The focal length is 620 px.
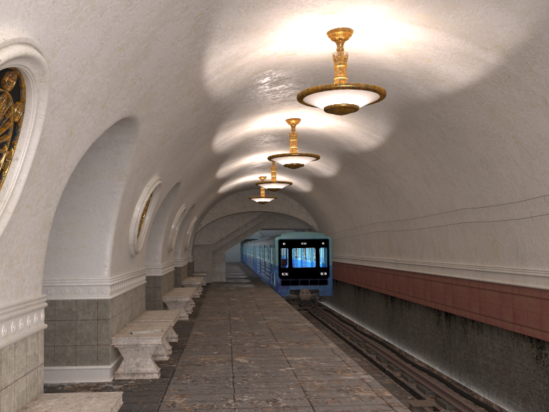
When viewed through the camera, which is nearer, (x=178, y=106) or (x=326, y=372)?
(x=178, y=106)

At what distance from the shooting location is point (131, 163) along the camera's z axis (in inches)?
275

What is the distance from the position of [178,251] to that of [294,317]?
6.73 m

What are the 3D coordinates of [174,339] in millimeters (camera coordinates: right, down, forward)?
(-1682, 2235, 10258)

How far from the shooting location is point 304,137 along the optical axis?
1369 cm

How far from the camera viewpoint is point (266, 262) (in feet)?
91.0

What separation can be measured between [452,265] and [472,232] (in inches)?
48.3

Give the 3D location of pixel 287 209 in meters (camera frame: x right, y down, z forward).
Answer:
(0.54, 0.15, 26.23)

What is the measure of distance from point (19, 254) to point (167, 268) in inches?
419

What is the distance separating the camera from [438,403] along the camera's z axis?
395 inches

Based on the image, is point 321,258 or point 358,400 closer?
point 358,400

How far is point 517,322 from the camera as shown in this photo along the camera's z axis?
353 inches

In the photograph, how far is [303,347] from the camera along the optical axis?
9.64 m

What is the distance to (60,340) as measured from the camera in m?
7.22

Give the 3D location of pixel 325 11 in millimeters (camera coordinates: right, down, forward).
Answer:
(525, -2005, 6391)

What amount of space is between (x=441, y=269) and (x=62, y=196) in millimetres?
7620

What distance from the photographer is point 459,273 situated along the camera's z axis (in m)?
11.1

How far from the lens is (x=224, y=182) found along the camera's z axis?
1961 cm

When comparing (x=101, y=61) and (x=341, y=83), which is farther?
(x=341, y=83)

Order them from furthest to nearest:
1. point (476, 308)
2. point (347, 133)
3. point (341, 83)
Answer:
point (347, 133)
point (476, 308)
point (341, 83)

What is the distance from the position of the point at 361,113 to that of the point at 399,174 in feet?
7.75

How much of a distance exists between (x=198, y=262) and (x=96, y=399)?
23.2 m

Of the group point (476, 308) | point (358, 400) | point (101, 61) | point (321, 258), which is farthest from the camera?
point (321, 258)
